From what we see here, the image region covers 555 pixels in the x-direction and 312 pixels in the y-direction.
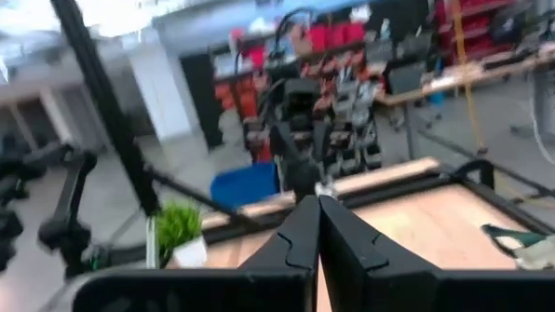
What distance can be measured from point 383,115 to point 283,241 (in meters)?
4.413

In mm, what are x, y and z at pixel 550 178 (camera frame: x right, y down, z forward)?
(1891, 154, 1979)

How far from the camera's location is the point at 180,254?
637 mm

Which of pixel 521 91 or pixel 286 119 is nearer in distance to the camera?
pixel 286 119

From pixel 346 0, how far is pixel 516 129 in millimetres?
2754

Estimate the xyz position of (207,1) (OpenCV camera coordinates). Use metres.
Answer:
(-1.019, -2.249, 4.318)

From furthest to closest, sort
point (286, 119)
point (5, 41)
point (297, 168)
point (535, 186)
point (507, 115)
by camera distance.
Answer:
point (5, 41)
point (507, 115)
point (535, 186)
point (297, 168)
point (286, 119)

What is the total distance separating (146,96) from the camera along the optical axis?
4.714 metres

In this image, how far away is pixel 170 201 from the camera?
2.182ft

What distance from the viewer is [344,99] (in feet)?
7.522

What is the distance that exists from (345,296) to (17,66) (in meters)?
5.633

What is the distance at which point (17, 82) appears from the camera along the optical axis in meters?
4.231

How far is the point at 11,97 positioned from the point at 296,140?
212.11 inches

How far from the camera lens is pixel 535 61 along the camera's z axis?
2120 millimetres

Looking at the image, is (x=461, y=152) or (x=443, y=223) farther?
(x=461, y=152)

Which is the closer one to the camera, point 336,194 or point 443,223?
point 443,223

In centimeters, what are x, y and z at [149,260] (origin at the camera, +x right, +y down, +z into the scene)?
(-28.4, 23.1, 66.7)

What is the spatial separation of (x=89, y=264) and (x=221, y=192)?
60.37 inches

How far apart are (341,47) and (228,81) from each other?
1.023 metres

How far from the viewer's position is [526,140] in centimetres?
258.4

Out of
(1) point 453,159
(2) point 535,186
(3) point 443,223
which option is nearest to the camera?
(3) point 443,223

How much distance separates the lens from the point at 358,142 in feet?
7.750

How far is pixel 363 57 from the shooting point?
221.8 centimetres
